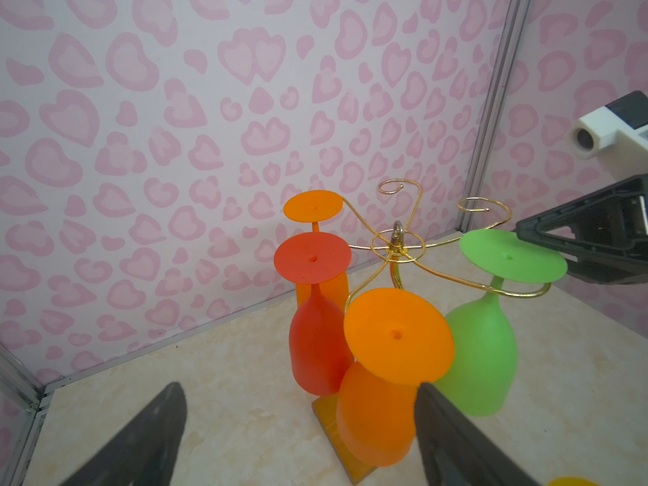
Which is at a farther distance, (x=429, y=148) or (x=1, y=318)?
(x=429, y=148)

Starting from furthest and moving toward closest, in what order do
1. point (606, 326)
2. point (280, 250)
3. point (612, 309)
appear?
point (612, 309)
point (606, 326)
point (280, 250)

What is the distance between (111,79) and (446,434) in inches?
21.84

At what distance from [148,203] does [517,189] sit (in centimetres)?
89.2

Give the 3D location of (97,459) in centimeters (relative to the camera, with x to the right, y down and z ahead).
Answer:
(-5.3, 4.7, 5.8)

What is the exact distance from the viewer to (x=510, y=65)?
697 mm

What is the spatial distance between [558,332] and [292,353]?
0.586 m

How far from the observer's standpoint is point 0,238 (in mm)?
395

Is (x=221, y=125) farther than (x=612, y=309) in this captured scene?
No

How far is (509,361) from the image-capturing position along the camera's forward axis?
27.3 centimetres

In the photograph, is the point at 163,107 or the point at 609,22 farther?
the point at 609,22

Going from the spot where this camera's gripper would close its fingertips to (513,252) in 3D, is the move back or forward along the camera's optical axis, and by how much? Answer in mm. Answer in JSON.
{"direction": "forward", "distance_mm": 161}

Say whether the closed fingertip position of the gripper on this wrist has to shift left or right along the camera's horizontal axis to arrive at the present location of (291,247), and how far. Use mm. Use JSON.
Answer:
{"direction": "left", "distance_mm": 25}

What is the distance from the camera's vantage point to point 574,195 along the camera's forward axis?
681mm

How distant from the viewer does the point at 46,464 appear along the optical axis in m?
0.407

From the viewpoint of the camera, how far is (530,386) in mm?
514

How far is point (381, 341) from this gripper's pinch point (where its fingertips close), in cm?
11.9

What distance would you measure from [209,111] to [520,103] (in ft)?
2.397

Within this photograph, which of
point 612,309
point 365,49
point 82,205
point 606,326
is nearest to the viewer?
point 82,205

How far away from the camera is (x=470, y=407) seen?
0.293m

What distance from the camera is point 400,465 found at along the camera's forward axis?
1.380 ft

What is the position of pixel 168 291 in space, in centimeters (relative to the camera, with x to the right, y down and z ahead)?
(-35.1, 10.2, 57.5)

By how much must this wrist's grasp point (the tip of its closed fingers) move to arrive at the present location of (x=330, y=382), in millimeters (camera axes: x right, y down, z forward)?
(15, 98, 218)

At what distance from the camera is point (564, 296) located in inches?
26.73

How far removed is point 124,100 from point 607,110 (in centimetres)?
58.9

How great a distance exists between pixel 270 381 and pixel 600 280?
0.486m

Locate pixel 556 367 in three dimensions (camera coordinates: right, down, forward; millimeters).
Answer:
(418, 212, 543)
